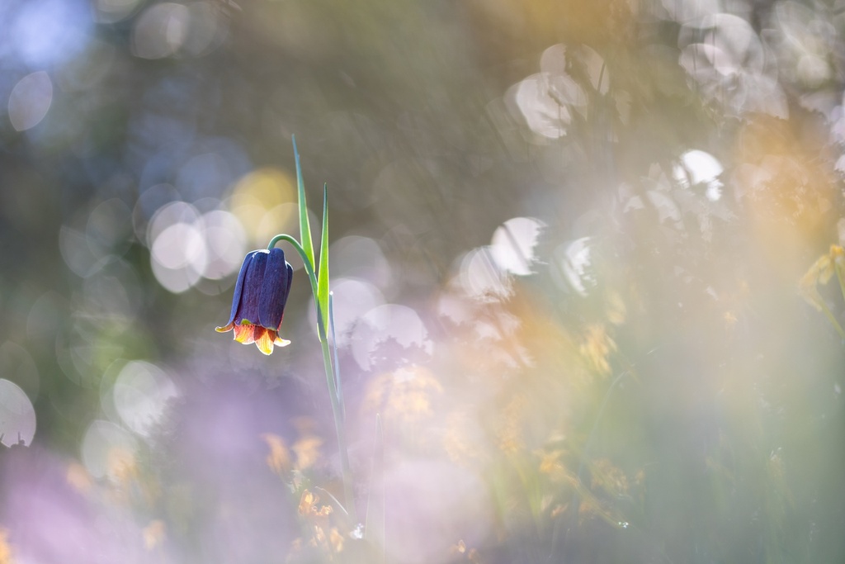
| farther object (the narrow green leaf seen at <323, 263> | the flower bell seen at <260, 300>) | flower bell |
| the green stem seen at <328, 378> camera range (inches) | 9 |
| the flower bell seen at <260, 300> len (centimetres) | 3 |
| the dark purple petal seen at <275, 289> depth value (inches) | 10 |
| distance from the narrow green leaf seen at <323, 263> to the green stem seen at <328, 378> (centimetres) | 3 |
